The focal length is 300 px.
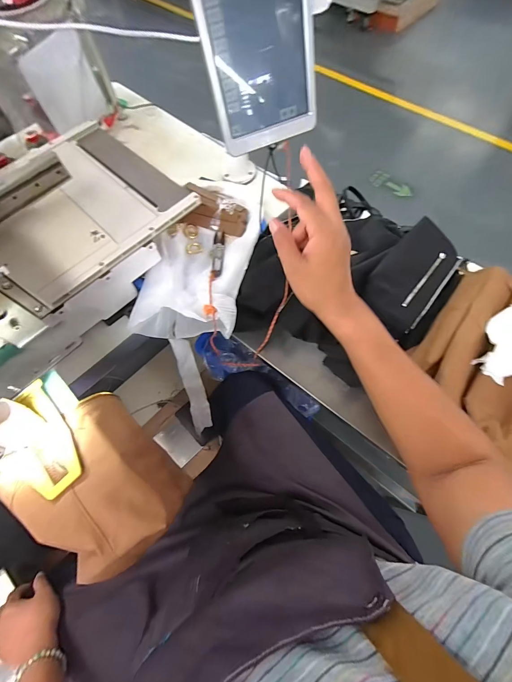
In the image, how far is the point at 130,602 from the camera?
0.480 metres

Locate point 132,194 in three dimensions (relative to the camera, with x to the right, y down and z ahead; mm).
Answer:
(-227, -270, 556)

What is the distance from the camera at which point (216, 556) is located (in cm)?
42.0

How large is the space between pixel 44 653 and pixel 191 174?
89.8 cm

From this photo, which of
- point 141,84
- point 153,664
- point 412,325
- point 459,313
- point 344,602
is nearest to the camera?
point 344,602

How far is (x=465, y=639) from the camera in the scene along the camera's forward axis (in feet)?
0.572

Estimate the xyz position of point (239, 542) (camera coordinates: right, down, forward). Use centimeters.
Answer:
(-2.2, 27.3, 41.0)

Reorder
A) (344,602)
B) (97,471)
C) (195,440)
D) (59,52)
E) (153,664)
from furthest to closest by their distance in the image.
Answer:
1. (195,440)
2. (59,52)
3. (97,471)
4. (153,664)
5. (344,602)

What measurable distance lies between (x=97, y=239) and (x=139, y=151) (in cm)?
43.8

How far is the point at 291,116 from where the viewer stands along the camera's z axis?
0.456 meters

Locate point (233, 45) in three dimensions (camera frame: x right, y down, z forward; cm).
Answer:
(-2.9, -37.6, 38.6)

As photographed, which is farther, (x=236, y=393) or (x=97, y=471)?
(x=236, y=393)

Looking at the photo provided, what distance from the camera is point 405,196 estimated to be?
1.573 m

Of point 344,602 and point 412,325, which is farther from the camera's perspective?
point 412,325

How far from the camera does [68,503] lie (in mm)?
329

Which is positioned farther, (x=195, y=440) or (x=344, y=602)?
(x=195, y=440)

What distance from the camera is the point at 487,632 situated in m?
0.171

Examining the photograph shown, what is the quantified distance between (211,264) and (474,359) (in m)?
0.472

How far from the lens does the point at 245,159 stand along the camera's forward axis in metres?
0.703

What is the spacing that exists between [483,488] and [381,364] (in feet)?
0.466

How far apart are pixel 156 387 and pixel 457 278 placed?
100.8 centimetres

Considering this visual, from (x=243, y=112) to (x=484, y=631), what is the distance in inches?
22.77

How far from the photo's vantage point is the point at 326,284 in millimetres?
314
